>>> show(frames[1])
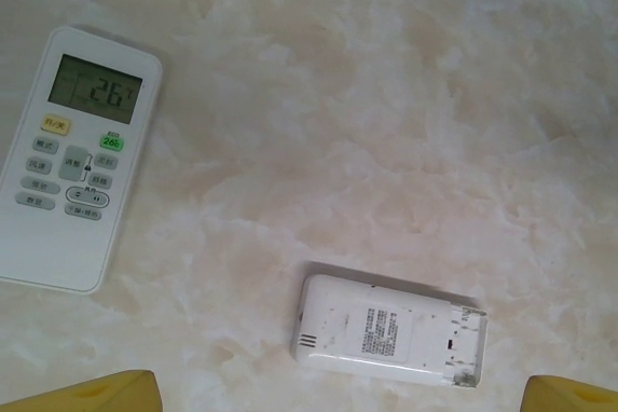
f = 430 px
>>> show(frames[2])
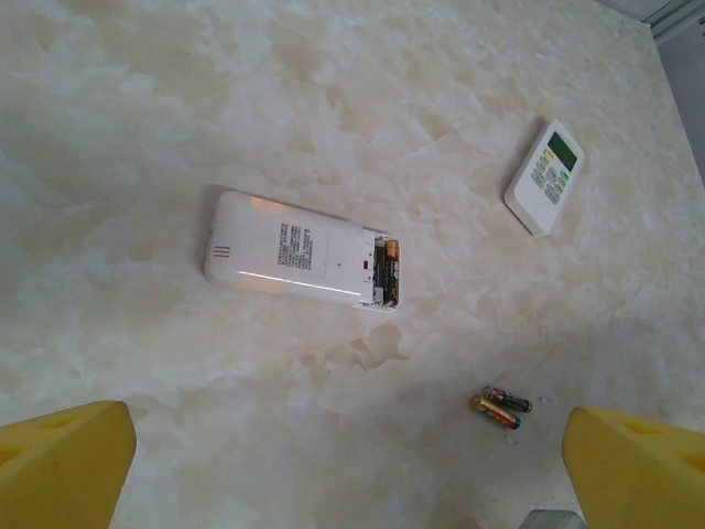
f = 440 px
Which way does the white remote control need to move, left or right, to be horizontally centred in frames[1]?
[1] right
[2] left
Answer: 1
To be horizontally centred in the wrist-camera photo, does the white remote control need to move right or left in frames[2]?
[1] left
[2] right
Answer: 1
